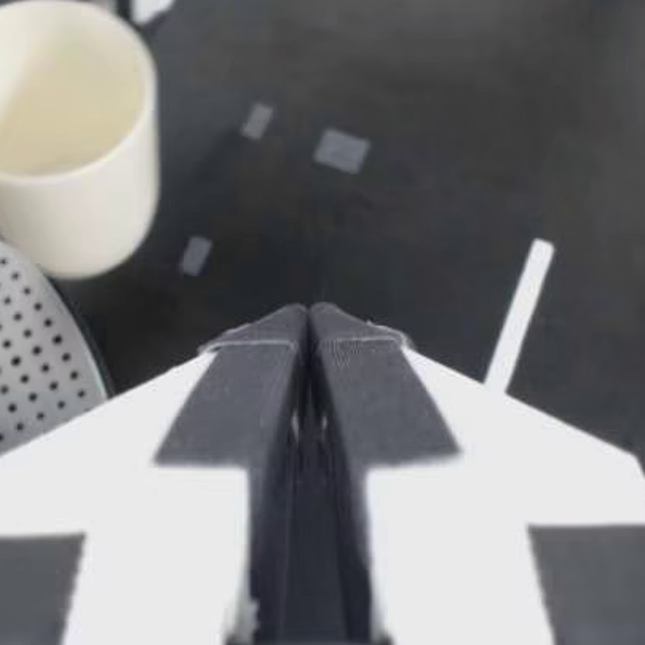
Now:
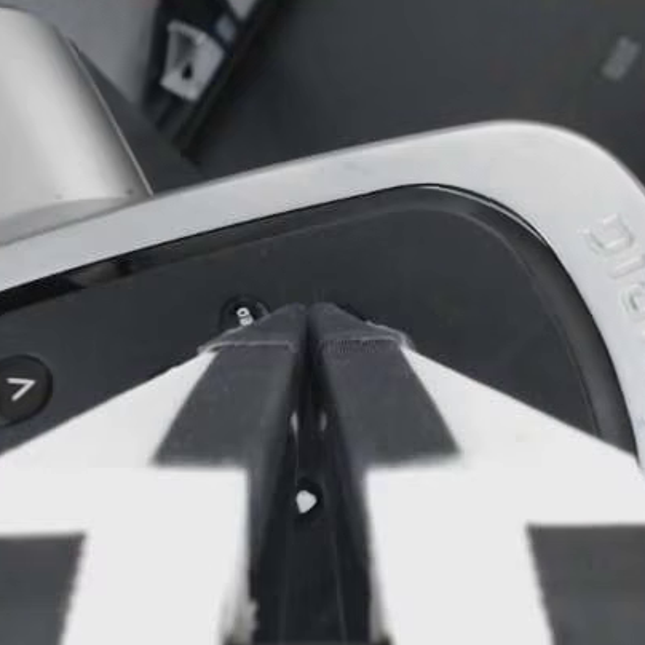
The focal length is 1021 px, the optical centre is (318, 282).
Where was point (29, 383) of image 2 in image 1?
out of view
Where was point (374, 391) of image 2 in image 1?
on the gripper
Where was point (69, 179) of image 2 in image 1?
out of view
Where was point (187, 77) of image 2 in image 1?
out of view
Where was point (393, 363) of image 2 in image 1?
on the gripper
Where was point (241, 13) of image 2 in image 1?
out of view
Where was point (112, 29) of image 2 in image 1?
out of view
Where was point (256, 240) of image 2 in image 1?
out of view
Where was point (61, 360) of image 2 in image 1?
out of view
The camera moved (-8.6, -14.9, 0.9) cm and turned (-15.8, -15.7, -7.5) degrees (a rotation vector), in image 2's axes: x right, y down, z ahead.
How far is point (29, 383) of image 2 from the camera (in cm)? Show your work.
In image 1: out of view, so can't triangulate
Estimated depth ≈ 17.5 cm
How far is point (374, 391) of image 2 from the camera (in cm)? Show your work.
In image 1: it moves with the camera, so can't triangulate
Estimated depth ≈ 8.7 cm
